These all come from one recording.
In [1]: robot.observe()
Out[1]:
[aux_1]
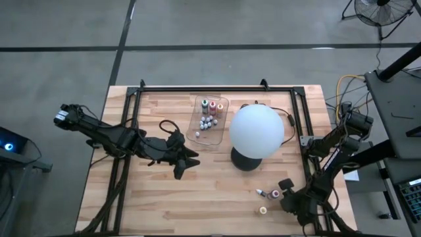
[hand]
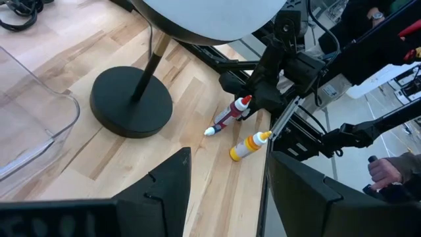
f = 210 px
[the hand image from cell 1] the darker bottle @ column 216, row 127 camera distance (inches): 19.6
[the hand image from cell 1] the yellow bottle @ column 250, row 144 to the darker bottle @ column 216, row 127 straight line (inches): 3.6
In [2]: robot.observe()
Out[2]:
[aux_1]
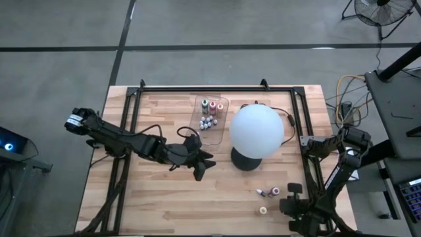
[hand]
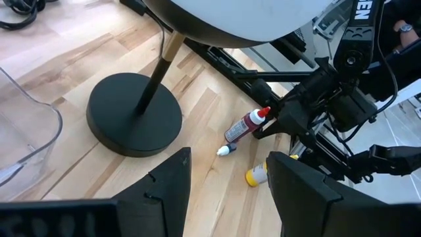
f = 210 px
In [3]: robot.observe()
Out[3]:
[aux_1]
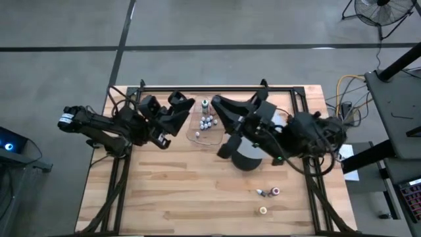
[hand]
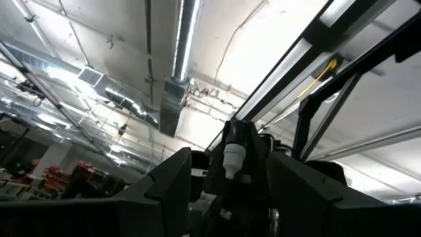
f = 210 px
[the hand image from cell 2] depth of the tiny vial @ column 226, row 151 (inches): 16.6
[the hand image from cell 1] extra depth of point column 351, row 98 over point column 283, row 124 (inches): 124.1
